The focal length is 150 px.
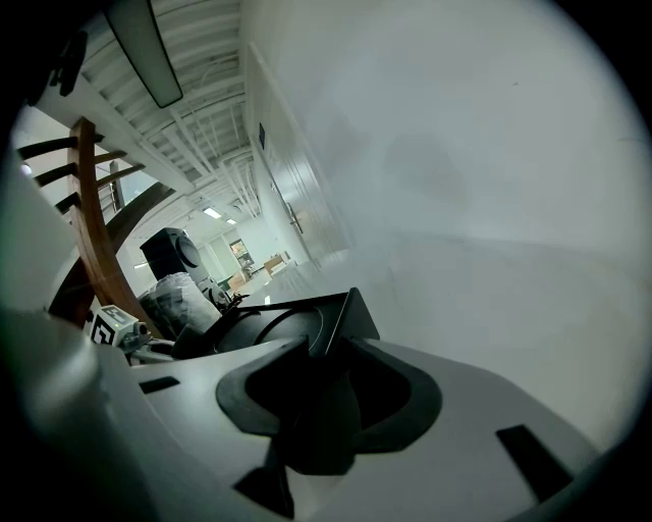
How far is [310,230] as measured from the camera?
132.1 cm

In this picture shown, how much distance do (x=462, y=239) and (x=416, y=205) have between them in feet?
0.440

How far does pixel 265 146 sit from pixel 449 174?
1.592 meters

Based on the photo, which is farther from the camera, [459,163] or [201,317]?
[201,317]

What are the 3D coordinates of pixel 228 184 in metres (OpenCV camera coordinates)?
(-2.128, -1.650, 2.736)

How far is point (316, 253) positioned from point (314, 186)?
2.706 ft

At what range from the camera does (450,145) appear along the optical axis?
0.193m

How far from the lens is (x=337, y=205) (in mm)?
681

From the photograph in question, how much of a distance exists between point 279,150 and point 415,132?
1058 millimetres

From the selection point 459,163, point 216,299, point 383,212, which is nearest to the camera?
point 459,163

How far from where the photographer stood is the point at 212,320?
1170 millimetres

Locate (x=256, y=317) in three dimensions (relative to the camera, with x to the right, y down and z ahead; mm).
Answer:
(-91, 70, 176)

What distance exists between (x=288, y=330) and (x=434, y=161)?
37.8 centimetres

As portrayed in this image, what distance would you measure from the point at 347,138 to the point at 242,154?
7.998 feet

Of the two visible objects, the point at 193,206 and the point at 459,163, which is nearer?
the point at 459,163

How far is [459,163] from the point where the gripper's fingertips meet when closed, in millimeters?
345

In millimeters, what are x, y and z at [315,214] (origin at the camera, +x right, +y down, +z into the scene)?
(-92, -319, 1018)

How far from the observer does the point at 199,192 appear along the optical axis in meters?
2.313

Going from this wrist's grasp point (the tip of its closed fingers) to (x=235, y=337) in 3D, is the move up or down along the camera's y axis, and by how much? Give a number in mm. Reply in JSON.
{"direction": "down", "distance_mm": 38}

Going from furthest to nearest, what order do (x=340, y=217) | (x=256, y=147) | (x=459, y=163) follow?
(x=256, y=147) → (x=340, y=217) → (x=459, y=163)

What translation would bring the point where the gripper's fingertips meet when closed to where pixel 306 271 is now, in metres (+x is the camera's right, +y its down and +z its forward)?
(-0.075, -0.016, 0.444)

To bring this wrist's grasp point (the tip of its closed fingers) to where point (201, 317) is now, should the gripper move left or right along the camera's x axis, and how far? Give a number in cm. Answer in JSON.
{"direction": "left", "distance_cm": 108.6}

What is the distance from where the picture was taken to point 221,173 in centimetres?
216.2

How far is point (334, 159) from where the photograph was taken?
0.519 meters

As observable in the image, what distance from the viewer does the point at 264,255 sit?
4.537 meters

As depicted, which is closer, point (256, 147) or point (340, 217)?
point (340, 217)

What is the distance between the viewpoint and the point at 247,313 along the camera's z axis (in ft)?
0.647
